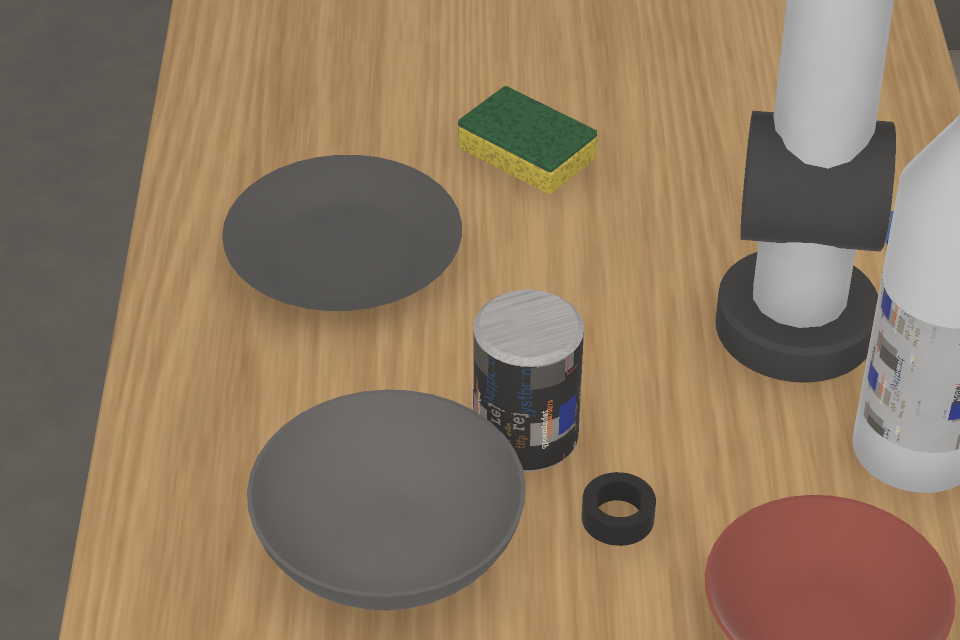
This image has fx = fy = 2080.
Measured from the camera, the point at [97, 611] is 4.4 ft away.
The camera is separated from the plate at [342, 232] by 5.3 ft.
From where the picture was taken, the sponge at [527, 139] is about 5.5 ft away.
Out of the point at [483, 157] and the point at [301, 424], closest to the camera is the point at [301, 424].
